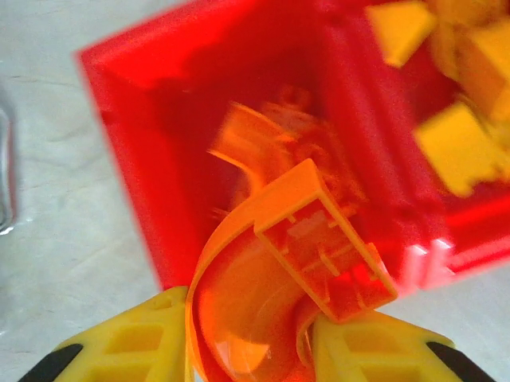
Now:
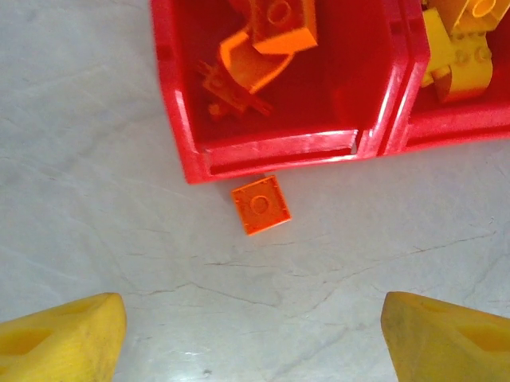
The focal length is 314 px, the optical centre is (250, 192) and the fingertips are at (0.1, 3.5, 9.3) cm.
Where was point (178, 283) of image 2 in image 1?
out of view
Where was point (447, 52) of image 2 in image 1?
[486, 154]
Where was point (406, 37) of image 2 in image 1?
[418, 219]
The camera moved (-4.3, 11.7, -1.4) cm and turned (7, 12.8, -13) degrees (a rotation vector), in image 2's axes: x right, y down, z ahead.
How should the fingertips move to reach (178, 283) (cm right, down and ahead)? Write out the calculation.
Same point in image 1: out of view, so can't triangulate
Estimated depth ~ 20.9 cm
Right of the camera = (x - centre x) * depth / focal length = (178 - 250) * 20.9 / 314 = -4.8 cm
Down from the camera = (y - centre y) * depth / focal length = (283 - 192) * 20.9 / 314 = 6.1 cm
Offset = (right, down, depth) - fingertips = (-4.8, 6.1, 20.9) - (0.1, 3.5, 9.3) = (-4.9, 2.6, 11.6) cm
If I closed now, would that point be between the fingertips? no
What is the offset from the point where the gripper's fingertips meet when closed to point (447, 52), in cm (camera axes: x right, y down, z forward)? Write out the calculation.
Same point in image 1: (486, 154)
Lens distortion: small
With the camera's turn undone = (486, 154) rotated by (-7, -12.8, 13) degrees = (389, 235)
Shift in y = 235 - 52 = 183 px
Pixels from centre = 235 - 192 = 43 px
Depth = (focal length * move down - pixels from centre * move ahead) / shift = (314 * 11.7 - 43 * (-1.4)) / 183 = (3673.8 - (-60.2)) / 183 = 3734 / 183 = 20.4 cm
Right of the camera ~ 13.0 cm
Down from the camera ~ -9.2 cm
Offset = (right, down, depth) - fingertips = (13.0, -9.2, 20.4) - (0.1, 3.5, 9.3) = (12.9, -12.7, 11.1) cm
If I closed now, would that point be between the fingertips? no
